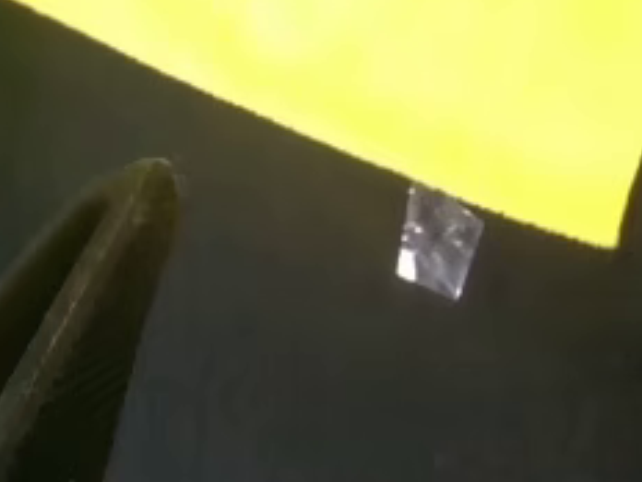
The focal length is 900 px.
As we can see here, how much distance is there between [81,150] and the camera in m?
0.266

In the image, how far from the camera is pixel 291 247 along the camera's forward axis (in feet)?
0.802

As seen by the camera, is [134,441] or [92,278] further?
[134,441]

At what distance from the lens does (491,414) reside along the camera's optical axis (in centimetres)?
23.3

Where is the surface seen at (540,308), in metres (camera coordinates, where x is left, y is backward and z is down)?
(-0.055, -0.217, 0.017)

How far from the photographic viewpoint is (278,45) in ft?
0.738

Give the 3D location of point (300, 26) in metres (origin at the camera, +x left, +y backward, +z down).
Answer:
(0.004, -0.220, -0.052)

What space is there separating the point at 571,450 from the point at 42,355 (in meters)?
0.167

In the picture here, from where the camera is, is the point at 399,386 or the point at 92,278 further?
the point at 399,386

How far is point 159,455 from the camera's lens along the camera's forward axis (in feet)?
0.952

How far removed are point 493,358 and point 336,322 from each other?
45 mm

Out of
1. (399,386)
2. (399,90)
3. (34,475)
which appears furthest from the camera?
(399,386)

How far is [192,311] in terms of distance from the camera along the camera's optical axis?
266mm

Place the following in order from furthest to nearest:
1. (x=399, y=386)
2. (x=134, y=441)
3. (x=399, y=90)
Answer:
1. (x=134, y=441)
2. (x=399, y=386)
3. (x=399, y=90)

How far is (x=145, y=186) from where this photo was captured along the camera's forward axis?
0.380ft

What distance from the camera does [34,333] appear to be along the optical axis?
0.097m

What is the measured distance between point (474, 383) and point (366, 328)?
0.106 feet

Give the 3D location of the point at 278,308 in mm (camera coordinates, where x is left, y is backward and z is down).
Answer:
(11, -252, 19)

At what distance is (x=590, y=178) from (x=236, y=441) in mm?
137

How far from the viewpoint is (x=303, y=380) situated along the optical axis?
10.09 inches

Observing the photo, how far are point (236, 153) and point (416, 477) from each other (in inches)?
4.00

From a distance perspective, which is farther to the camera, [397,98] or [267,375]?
[267,375]

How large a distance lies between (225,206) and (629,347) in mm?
113
